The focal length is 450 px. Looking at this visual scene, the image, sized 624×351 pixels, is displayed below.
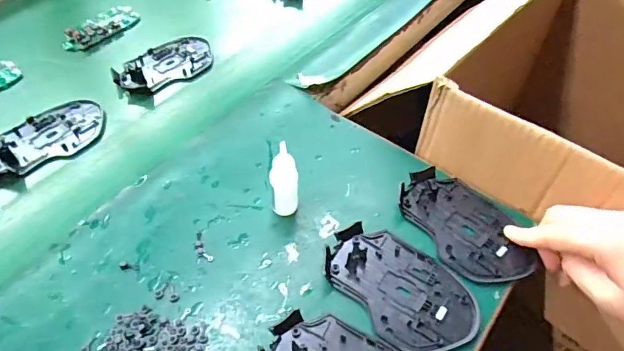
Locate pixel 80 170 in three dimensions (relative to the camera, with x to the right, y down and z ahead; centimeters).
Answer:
(-21.5, -0.4, 41.6)

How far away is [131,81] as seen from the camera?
0.49m

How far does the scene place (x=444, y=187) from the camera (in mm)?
392

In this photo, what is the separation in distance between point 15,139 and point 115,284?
0.21 meters

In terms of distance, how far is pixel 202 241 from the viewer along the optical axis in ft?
1.18

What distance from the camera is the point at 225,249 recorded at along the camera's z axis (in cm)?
35.8

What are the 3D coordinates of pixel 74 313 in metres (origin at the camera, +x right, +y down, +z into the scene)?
(-0.171, 0.099, 0.323)

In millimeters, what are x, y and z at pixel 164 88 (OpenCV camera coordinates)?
(-162, -96, 493)

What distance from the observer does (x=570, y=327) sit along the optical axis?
41.1cm

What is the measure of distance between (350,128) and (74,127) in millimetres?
275

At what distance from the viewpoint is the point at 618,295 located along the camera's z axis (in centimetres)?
28.4

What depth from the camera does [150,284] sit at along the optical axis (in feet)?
1.10

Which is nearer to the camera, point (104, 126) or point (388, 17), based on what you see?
point (104, 126)

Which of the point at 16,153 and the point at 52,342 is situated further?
the point at 16,153

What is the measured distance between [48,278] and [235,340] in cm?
15.3

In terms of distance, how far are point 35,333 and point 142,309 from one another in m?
0.07

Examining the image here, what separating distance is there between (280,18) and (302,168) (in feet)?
0.87

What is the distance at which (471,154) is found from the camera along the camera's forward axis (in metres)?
0.40

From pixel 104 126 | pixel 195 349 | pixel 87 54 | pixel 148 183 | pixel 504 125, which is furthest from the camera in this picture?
pixel 87 54

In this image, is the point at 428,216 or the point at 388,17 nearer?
the point at 428,216

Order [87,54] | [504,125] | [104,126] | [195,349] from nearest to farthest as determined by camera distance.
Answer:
[195,349], [504,125], [104,126], [87,54]

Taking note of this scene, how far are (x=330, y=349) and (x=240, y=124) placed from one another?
0.23 metres

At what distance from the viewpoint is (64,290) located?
33.3 cm
